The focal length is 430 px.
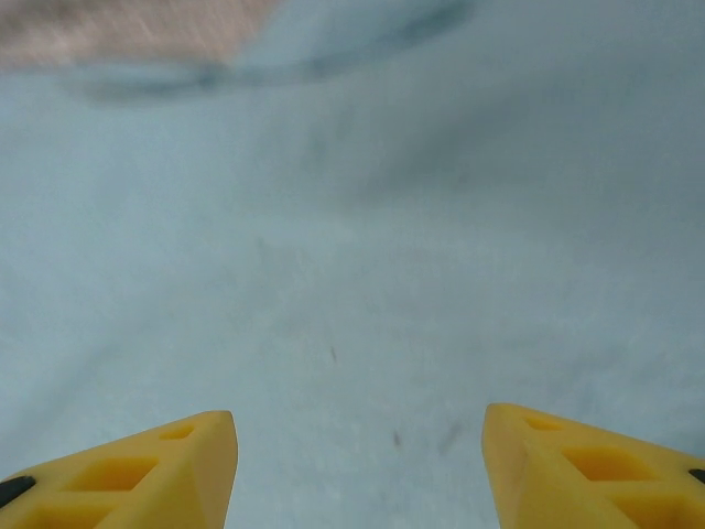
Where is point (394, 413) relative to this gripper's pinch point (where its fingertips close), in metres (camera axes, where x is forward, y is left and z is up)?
(0.101, -0.017, -0.032)

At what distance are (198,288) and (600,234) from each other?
0.614 feet

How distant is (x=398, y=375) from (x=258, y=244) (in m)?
0.091

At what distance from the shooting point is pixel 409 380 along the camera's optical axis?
0.634 feet

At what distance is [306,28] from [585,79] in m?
0.131

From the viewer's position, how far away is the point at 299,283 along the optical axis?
0.206 meters

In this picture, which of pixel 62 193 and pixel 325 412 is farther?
pixel 62 193

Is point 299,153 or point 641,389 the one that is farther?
point 299,153

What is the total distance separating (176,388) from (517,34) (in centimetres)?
23.3

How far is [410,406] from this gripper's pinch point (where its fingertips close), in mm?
106

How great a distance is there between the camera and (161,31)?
0.227 meters

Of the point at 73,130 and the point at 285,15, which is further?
the point at 73,130

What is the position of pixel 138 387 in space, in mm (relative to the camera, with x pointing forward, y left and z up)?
(222, 112, -64)

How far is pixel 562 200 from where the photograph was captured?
18.3 cm

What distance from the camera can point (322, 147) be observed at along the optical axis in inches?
8.10

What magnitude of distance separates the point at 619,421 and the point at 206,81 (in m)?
0.248

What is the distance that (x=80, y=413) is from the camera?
22.8 cm

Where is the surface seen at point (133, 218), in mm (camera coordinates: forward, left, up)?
(226, 116, 24)

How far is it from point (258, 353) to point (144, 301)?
0.068m

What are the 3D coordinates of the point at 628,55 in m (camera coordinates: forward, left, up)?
(0.179, -0.116, 0.088)

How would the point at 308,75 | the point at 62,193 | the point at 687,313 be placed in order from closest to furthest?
the point at 687,313, the point at 308,75, the point at 62,193

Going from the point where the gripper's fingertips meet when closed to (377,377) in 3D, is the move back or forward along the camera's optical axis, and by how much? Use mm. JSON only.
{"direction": "forward", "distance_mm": 103}

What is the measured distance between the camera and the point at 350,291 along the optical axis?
20.0cm

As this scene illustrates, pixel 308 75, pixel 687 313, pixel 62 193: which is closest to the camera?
pixel 687 313

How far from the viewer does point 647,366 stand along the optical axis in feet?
0.570

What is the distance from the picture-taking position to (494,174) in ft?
0.619

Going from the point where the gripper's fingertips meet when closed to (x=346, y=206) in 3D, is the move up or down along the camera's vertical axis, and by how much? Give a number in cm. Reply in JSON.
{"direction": "up", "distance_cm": 6.3}
